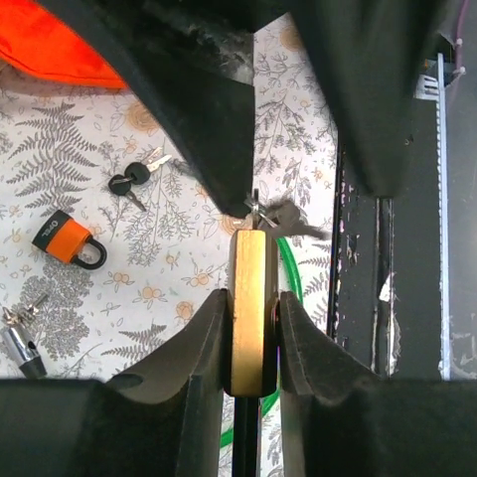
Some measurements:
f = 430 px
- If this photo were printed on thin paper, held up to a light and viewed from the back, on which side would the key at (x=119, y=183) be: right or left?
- Right.
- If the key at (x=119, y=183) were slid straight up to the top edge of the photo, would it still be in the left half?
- Yes.
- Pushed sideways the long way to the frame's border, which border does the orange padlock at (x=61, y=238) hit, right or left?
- Right.
